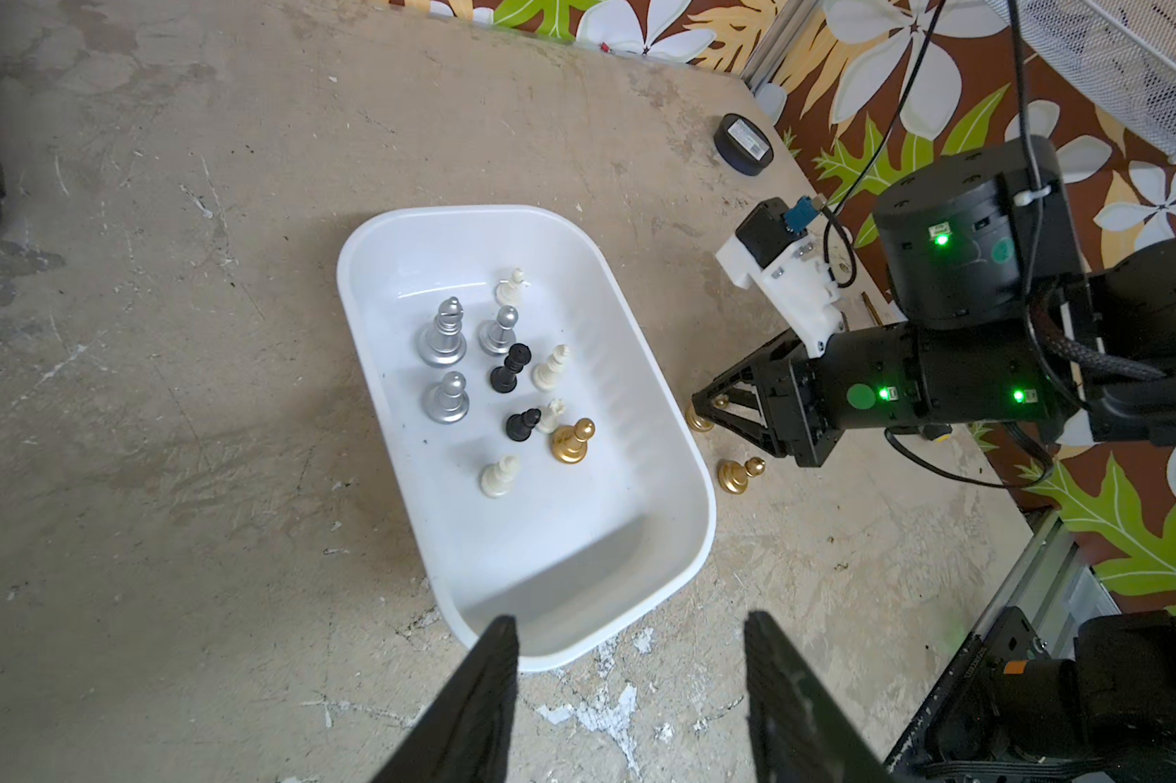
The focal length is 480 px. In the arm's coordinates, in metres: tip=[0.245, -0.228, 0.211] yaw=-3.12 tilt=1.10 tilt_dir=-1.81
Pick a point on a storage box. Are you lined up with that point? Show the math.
Storage box: at (552, 565)
Spot straight below the gripper: (460, 675)
Gap right in the image ≈ 0.043 m
Gap up in the image ≈ 0.054 m
Image right, in the arm's axes = (cos(yaw), sin(yaw)) = (cos(-3.12), sin(-3.12)) = (-1.000, -0.022)
Image up, in the arm's axes = (-sin(yaw), cos(yaw)) = (0.022, -1.000)
Move = gap right × image right + gap up × image up = 0.043 × (-1.000, -0.022) + 0.054 × (0.022, -1.000) = (-0.042, -0.055) m
Target = tip + move = (0.245, -0.228) + (-0.042, -0.055) = (0.203, -0.283) m
Distance to move = √((-0.042)² + (-0.055)²) = 0.069 m
Lined up (within 0.02 m)? 0.069 ≥ 0.02, so no
